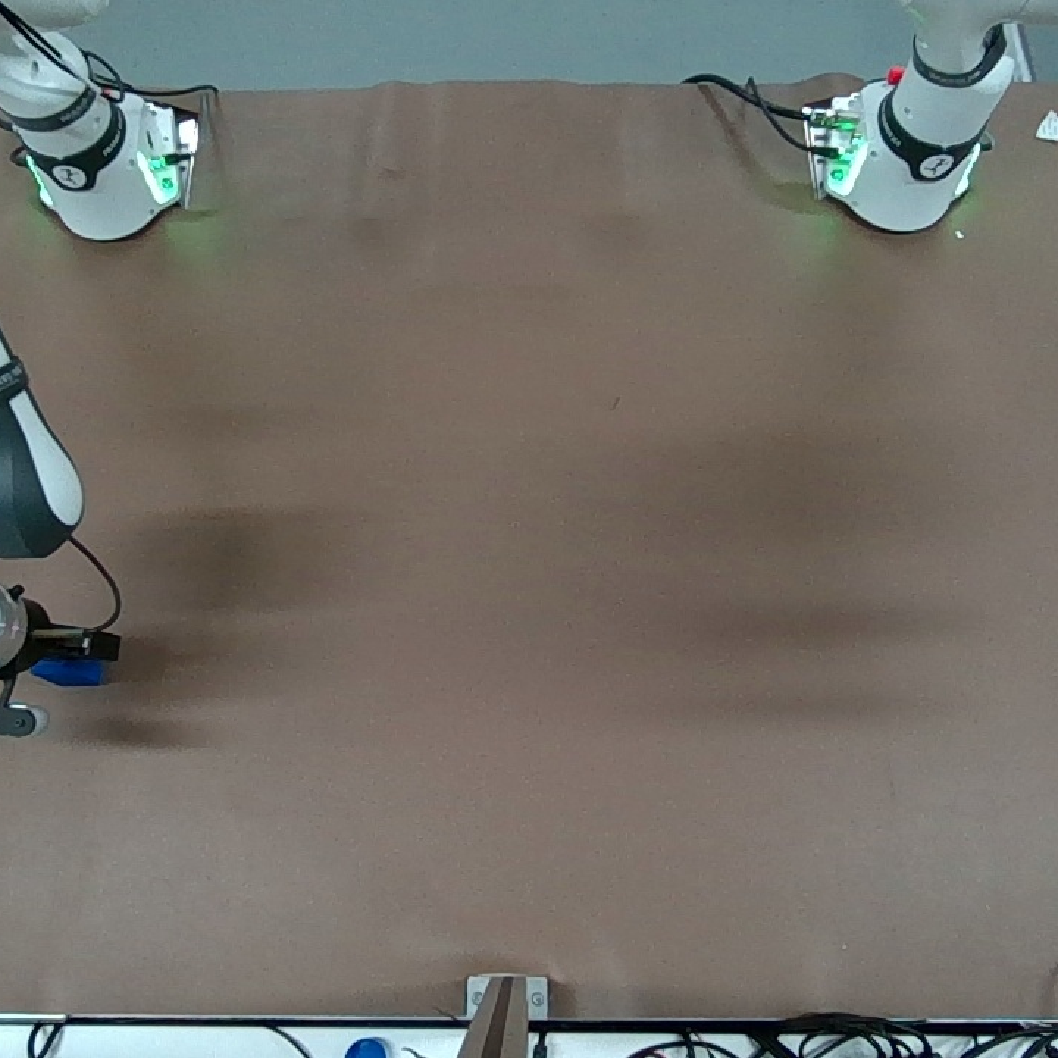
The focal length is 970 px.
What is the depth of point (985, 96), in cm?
107.4
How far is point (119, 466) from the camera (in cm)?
118.3
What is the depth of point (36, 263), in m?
1.286
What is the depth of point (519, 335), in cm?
123.4
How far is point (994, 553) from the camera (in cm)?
111.5
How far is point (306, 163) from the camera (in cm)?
133.8
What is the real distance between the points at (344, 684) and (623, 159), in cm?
79.0
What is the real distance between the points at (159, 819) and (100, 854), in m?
0.068
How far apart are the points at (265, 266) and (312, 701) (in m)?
0.581
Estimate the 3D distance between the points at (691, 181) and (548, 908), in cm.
94.1
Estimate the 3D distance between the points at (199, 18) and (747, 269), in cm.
192.1
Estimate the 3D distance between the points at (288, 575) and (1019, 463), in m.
0.876
